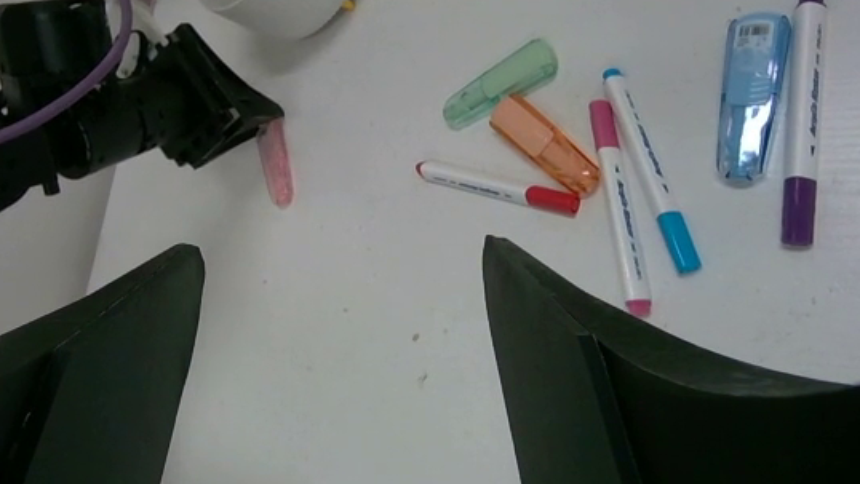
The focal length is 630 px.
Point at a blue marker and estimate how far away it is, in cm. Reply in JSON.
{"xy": [637, 139], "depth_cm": 34.6}
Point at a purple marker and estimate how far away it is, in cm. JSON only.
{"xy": [811, 15], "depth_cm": 29.9}
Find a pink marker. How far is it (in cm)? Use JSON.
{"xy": [605, 131], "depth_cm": 35.9}
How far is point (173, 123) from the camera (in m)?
0.482
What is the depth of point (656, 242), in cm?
33.2
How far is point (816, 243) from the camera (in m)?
0.283
